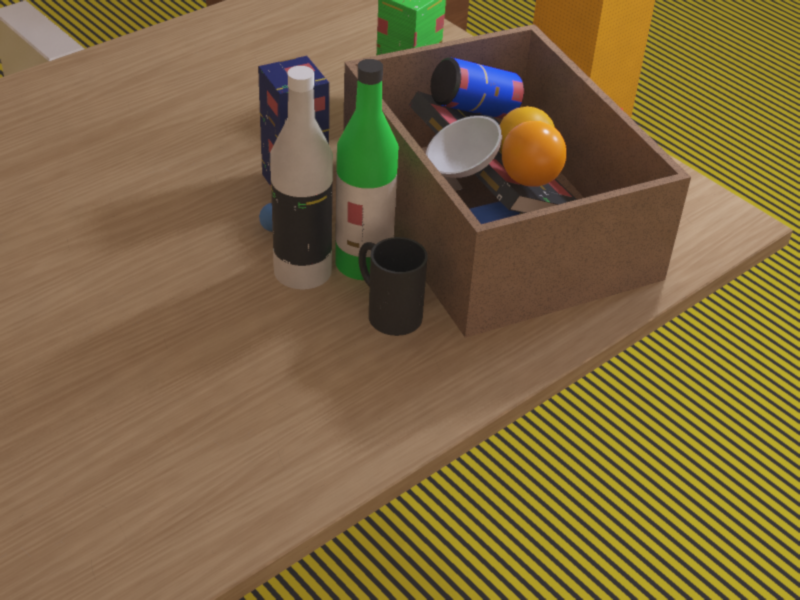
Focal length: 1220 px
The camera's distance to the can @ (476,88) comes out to 1.7 m.
